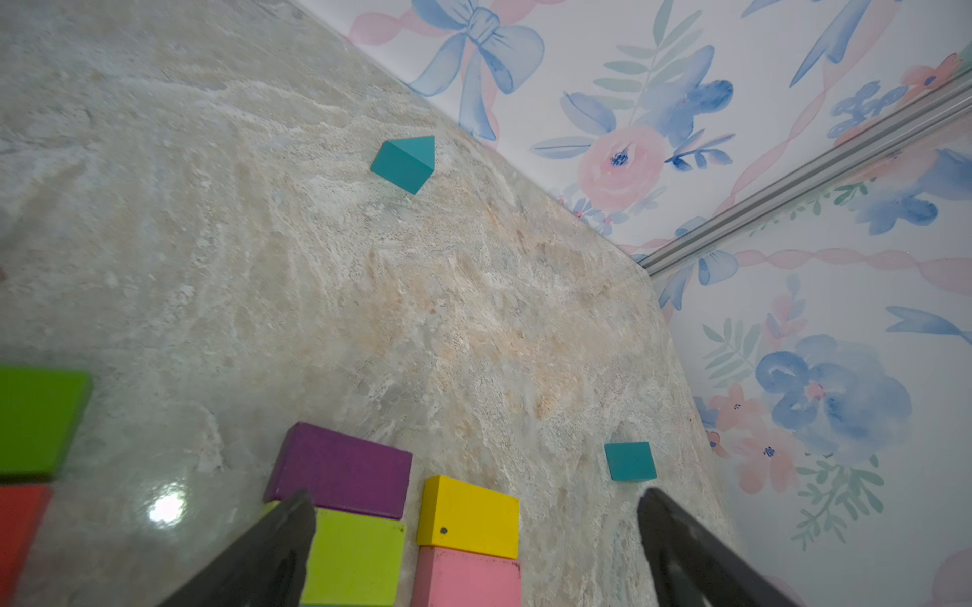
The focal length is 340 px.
With depth held fixed, what translation aligns the gripper with the pink brick at pixel 457,578? Give it in inches. Left 0.4 inches and down 3.9 inches
Need to align with the yellow brick at pixel 471,517: what's my horizontal and vertical correction? Give it in inches. Left 0.2 inches and down 3.6 inches
What is the current distance between the fingertips and the purple brick at pixel 352,473? Give it in inches. About 3.4 inches
What move in the plane perpendicular to the gripper's axis makes the tool tip face the small teal block at pixel 403,163 head-on? Give it in inches. Left 2.3 inches and up 2.5 inches
In the direction the gripper is pointing, how far off is the small teal block at pixel 403,163? Give it in inches. About 8.5 inches
What advance is still needed to bring the fingertips level with the yellow brick at pixel 471,517? Give it in inches. About 2.2 inches
